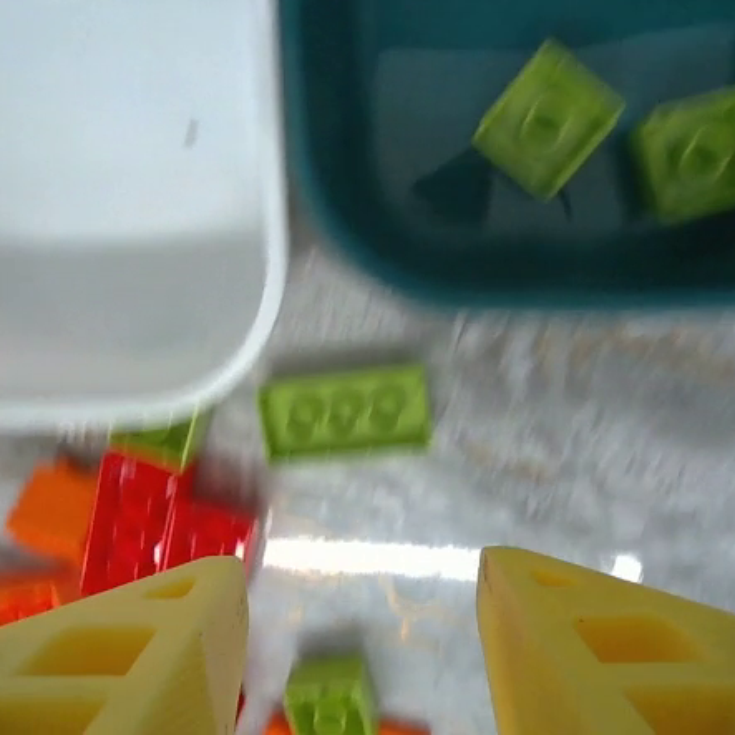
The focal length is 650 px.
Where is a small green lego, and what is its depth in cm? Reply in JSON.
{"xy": [704, 146], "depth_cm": 19.6}
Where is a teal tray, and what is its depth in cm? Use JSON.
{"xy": [408, 30], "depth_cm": 22.0}
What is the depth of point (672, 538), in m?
0.25
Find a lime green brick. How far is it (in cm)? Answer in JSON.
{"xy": [327, 692], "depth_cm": 25.6}
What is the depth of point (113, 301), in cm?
25.2
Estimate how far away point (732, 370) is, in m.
0.23
